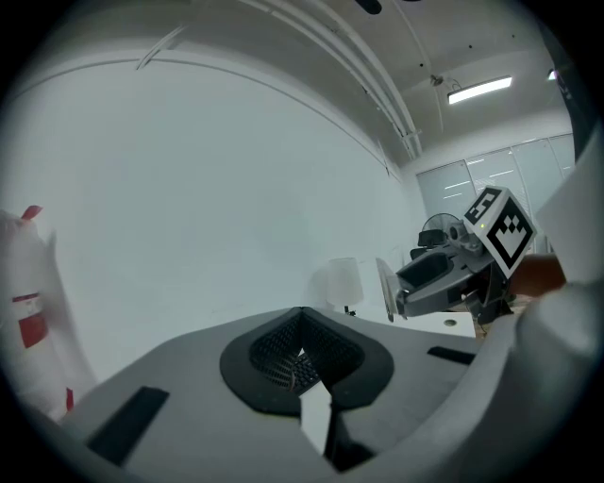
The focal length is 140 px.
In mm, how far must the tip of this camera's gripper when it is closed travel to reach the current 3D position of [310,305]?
489

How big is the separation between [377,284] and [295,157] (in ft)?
3.33

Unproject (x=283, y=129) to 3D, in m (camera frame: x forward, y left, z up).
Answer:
(0.591, 0.082, 0.542)

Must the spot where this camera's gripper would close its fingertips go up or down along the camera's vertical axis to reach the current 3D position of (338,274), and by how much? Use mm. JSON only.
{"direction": "down", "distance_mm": 83}

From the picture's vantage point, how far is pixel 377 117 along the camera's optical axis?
177.2 cm

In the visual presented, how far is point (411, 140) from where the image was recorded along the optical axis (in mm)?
1710

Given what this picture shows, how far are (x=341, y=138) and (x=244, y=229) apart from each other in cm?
105.2

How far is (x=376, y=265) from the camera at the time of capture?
3.222ft

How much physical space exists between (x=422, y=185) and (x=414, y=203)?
414 millimetres

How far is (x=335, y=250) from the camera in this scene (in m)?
0.69

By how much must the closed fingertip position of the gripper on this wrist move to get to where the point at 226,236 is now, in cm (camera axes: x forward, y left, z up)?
(27.9, 22.5, 6.5)

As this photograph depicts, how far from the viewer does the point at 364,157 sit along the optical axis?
3.912 ft

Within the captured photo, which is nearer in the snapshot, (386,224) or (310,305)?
(310,305)

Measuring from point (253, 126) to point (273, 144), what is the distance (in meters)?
0.12

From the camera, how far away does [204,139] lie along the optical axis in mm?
365

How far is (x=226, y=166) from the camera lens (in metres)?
0.41

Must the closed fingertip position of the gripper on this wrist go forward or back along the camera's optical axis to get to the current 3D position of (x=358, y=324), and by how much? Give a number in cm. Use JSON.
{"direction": "back", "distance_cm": 4.2}

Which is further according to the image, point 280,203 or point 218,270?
point 280,203

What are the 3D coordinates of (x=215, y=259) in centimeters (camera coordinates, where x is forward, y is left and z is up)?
(36.2, 23.6, -5.5)

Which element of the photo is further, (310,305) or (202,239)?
(310,305)

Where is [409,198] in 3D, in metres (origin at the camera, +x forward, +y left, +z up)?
(2.337, -2.131, 0.820)

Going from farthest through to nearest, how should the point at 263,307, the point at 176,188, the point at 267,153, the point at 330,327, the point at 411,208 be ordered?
the point at 411,208 > the point at 267,153 > the point at 263,307 > the point at 176,188 > the point at 330,327

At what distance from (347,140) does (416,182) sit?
2.25 m

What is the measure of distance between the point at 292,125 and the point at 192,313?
0.90 meters

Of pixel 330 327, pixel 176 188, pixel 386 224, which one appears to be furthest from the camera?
pixel 386 224

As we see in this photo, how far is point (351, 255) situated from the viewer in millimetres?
780

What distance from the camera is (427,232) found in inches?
51.27
